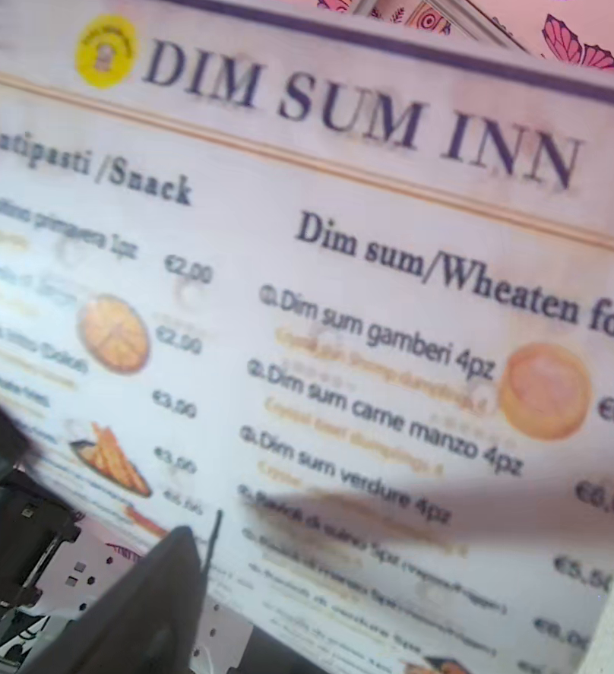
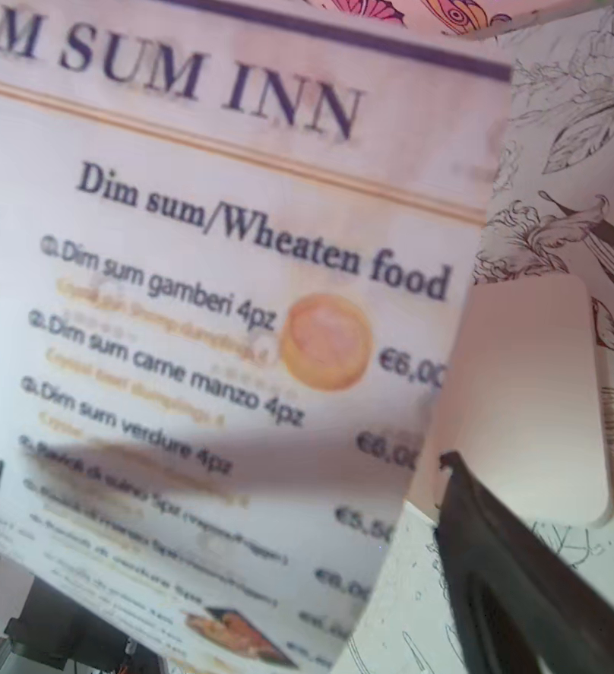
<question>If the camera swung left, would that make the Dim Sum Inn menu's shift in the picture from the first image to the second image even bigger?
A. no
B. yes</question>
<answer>A</answer>
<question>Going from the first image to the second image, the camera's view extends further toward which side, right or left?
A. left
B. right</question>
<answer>B</answer>
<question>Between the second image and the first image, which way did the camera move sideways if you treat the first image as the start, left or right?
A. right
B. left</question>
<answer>A</answer>
